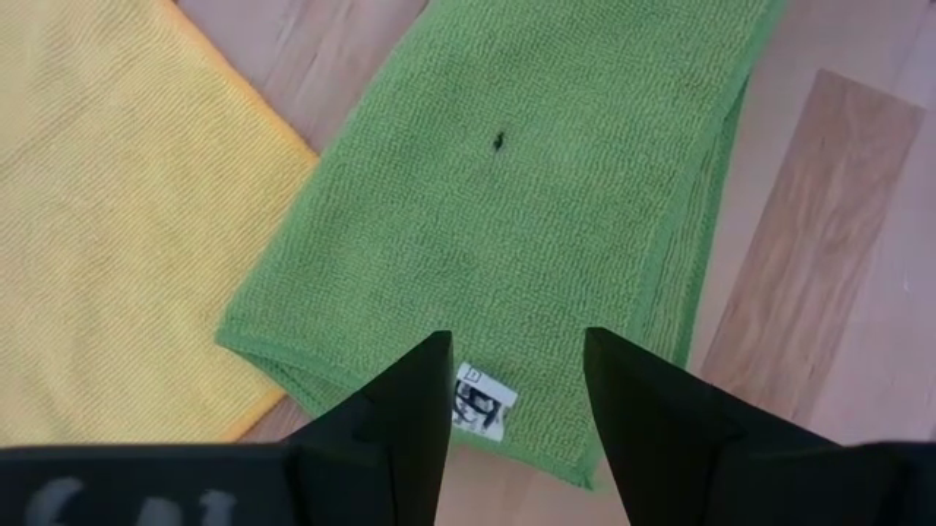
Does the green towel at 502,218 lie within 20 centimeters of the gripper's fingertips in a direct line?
yes
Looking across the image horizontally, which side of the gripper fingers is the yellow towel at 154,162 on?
left
